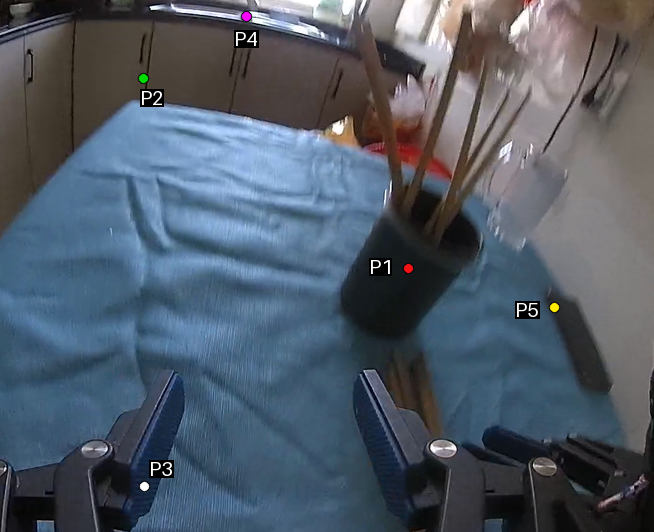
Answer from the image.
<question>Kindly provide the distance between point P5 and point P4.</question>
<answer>59.2 inches</answer>
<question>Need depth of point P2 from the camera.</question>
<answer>47.0 inches</answer>
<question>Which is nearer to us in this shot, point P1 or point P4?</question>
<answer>point P1</answer>
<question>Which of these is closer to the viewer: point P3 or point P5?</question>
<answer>point P3</answer>
